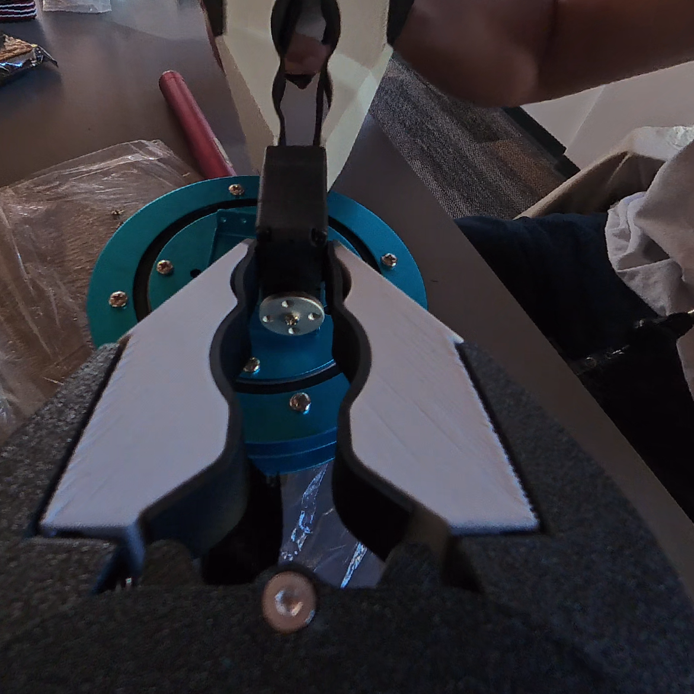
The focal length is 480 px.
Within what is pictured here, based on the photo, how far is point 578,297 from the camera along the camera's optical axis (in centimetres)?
50.2

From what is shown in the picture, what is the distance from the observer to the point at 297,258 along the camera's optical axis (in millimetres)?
135

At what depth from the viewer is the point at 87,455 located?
0.070 m

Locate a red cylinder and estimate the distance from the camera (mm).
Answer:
[195,122], 307 mm

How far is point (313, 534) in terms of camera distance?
0.657ft

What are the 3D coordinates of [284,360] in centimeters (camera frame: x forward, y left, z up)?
(15.3, 2.1, -0.3)

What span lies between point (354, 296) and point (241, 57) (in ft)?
0.380

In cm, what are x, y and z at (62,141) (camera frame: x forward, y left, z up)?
(29.6, 19.8, 14.4)

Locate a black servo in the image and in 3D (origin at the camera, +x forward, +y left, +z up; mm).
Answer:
(290, 210), at (134, 17, 41)

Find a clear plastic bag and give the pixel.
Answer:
[3, 246]

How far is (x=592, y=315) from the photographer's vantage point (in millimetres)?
489

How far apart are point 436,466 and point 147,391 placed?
0.049m

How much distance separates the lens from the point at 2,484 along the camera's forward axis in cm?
6.5

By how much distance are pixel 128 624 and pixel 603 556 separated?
0.057m

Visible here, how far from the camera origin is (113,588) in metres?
0.060

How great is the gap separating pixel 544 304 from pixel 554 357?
0.836ft

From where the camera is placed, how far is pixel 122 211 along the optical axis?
0.272 metres
